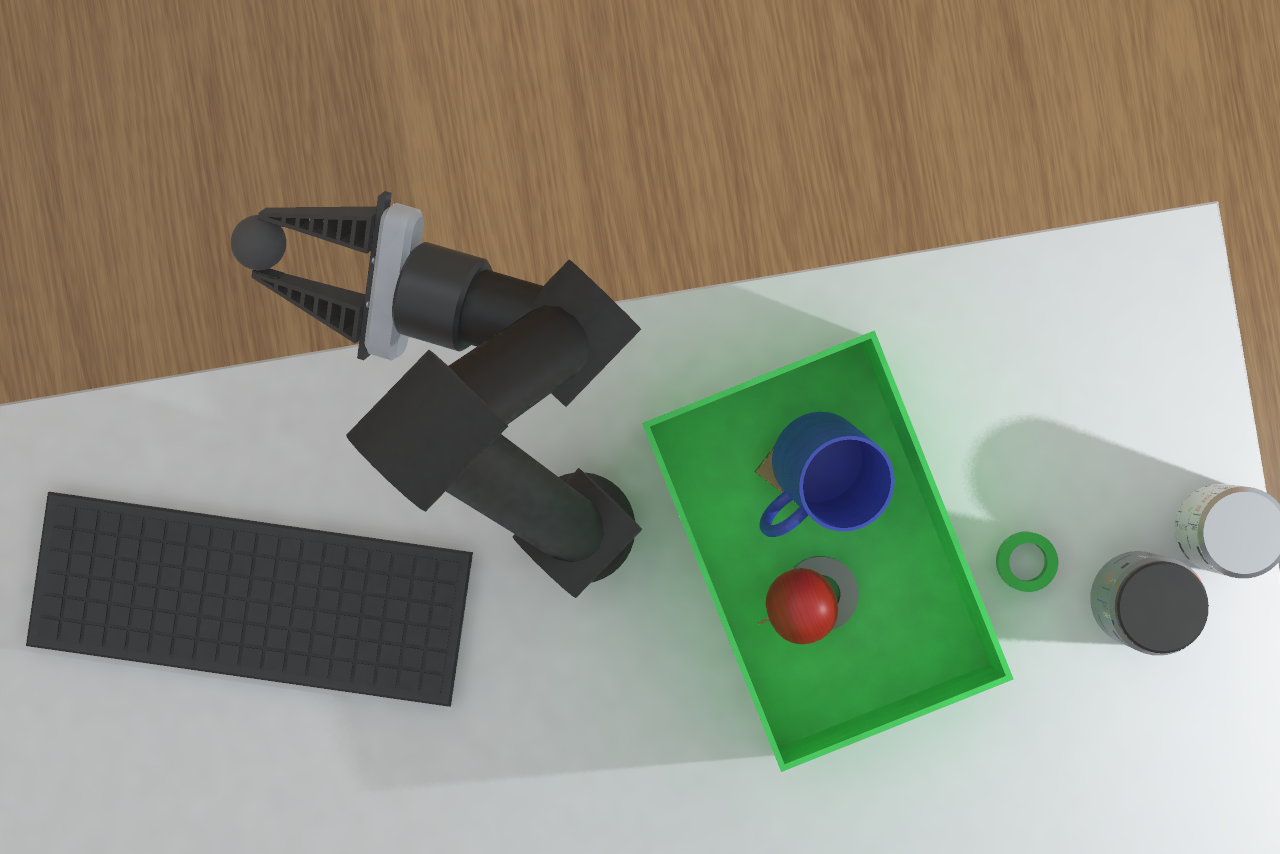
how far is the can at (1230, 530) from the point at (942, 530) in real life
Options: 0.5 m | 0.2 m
0.2 m

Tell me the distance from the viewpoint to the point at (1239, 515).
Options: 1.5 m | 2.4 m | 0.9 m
2.4 m

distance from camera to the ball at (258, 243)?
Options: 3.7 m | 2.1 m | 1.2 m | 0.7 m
2.1 m

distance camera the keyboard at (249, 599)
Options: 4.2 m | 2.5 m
2.5 m

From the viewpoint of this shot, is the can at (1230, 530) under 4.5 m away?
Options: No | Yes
Yes

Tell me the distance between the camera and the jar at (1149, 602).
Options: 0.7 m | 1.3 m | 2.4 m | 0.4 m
2.4 m

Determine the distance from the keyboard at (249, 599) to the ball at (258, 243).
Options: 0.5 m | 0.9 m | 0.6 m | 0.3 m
0.5 m

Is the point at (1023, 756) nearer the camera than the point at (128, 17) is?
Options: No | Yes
Yes

